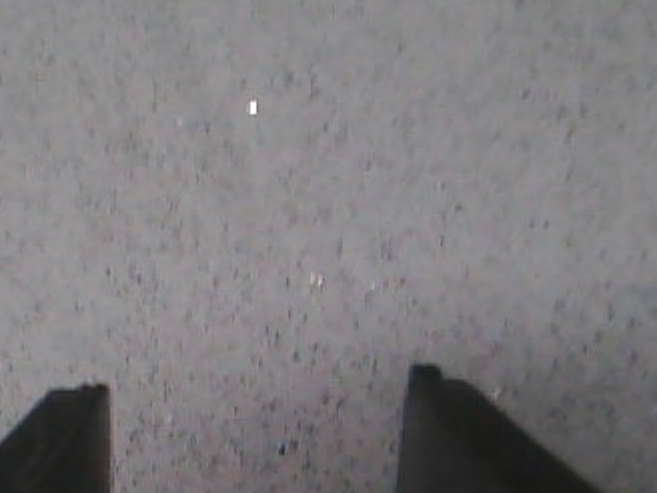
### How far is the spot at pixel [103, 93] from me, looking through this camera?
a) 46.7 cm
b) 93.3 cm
a

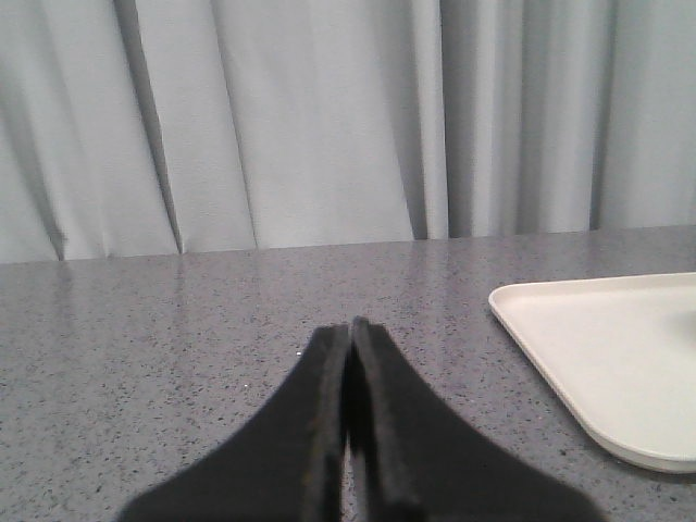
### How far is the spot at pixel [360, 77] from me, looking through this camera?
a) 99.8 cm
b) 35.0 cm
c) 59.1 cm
c

